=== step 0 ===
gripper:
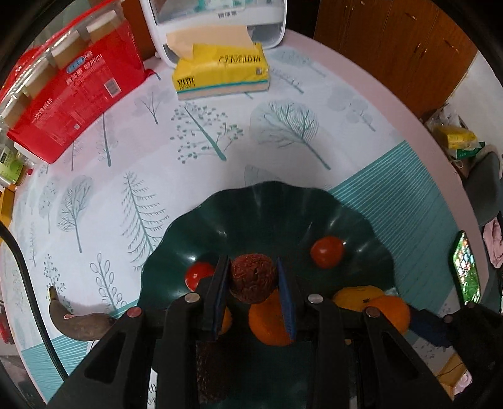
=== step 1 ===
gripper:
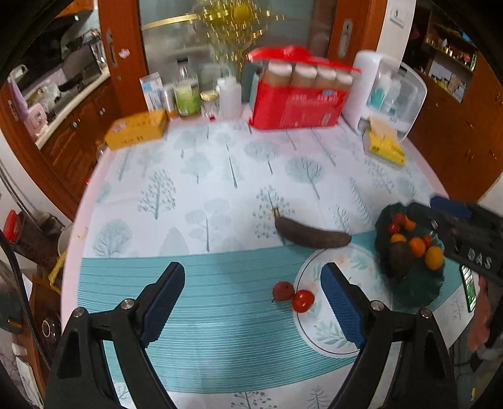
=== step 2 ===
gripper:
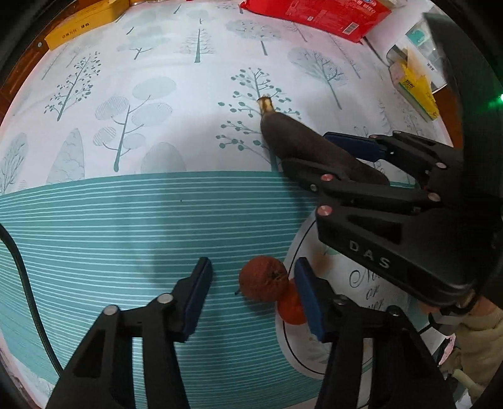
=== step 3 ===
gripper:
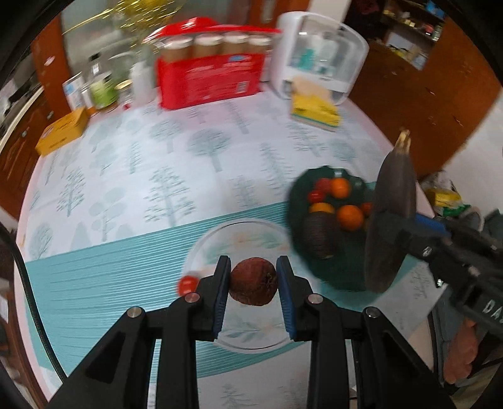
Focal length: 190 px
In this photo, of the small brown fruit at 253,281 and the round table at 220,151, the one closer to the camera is the small brown fruit.
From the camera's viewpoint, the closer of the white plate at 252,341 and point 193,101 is the white plate at 252,341.
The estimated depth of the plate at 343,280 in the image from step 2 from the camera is 0.15 metres.
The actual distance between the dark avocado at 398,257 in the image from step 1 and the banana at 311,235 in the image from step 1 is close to 0.16 metres.
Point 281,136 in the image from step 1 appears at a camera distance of 0.48 metres.
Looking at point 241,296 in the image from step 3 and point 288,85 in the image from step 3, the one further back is point 288,85 in the image from step 3.
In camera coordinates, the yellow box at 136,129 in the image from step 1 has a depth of 0.42 metres.
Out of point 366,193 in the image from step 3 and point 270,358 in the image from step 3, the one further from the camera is point 366,193 in the image from step 3.
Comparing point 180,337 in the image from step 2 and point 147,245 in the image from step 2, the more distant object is point 147,245 in the image from step 2.
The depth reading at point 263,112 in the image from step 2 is 0.15 metres.
